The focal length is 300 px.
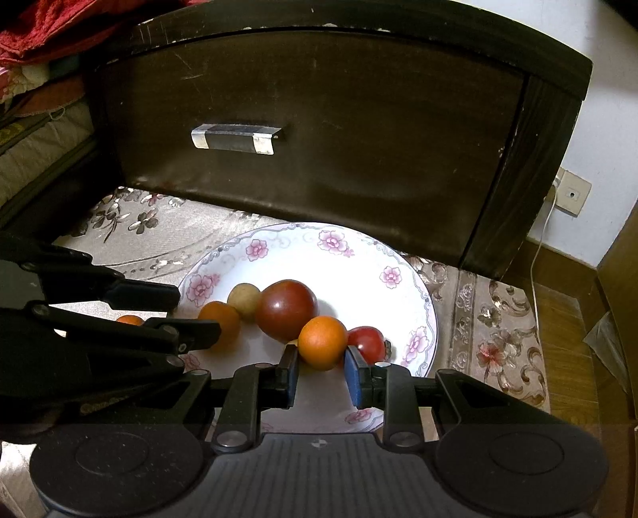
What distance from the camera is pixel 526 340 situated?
20.6cm

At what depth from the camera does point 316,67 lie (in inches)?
7.12

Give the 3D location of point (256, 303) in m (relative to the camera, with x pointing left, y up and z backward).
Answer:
(0.045, -0.016, -0.204)

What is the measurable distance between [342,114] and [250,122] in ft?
0.284

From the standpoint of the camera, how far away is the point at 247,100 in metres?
0.218

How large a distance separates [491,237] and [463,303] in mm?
63

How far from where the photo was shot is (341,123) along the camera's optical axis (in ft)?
0.688

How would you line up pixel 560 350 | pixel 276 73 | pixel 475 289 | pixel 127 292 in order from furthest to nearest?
pixel 560 350 > pixel 475 289 > pixel 276 73 > pixel 127 292

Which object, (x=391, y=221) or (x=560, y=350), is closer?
(x=391, y=221)

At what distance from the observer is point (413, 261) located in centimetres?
25.7

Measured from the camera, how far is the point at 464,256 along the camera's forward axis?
252 mm

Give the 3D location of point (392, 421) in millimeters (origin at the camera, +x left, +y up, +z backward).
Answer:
(-17, -34, -64)

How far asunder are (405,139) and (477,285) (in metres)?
0.143

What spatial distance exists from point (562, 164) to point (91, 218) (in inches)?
33.53

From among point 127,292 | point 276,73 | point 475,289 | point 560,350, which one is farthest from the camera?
point 560,350

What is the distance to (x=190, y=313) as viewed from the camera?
199 millimetres

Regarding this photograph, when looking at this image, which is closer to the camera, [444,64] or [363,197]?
[444,64]

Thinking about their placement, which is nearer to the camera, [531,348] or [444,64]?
[444,64]

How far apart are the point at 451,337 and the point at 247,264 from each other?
0.175 m

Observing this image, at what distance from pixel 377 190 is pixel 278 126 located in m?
0.102

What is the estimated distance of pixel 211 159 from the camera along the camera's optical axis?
277 millimetres

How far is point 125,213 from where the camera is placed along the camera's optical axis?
12.50 inches

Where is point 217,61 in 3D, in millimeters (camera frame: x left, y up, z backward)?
(91, 193, -195)
